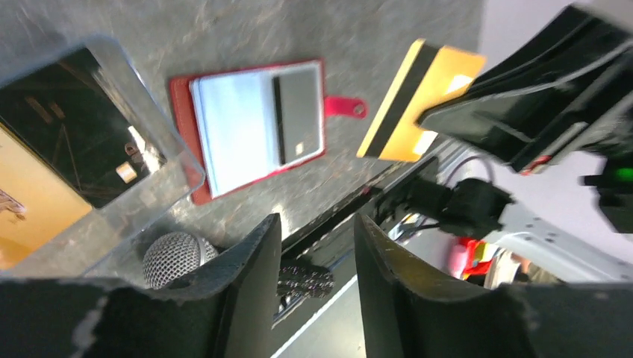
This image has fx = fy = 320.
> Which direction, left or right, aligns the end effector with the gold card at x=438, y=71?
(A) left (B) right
B
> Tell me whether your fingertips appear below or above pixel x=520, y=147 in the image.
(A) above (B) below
B
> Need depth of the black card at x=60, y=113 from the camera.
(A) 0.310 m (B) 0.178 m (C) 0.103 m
B
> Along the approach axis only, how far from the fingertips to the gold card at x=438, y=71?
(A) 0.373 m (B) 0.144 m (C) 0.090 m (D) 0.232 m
C
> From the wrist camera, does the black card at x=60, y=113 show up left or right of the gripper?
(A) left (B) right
A
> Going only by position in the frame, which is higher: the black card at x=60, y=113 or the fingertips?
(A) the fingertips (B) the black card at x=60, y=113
B
